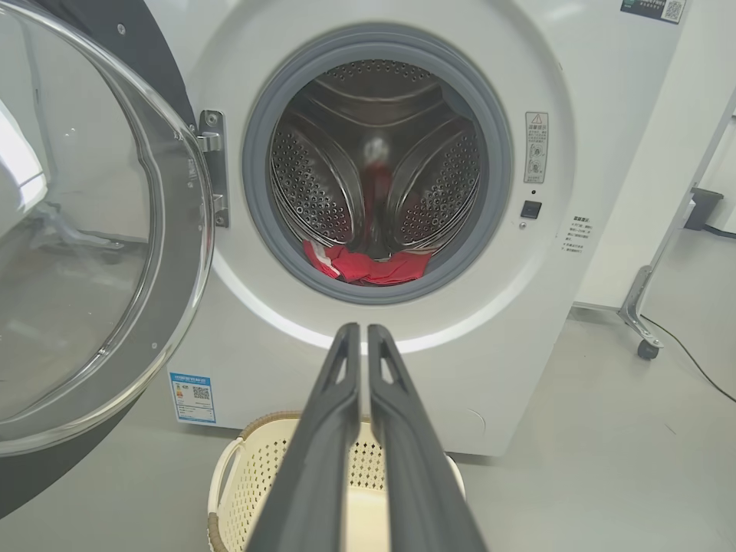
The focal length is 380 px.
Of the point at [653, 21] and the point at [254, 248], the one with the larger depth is the point at [254, 248].
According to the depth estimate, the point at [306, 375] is 55.8 cm from the camera.
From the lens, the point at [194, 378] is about 56.9 cm away.
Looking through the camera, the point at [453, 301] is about 52.2 cm away.
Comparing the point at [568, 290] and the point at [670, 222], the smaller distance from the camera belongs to the point at [568, 290].
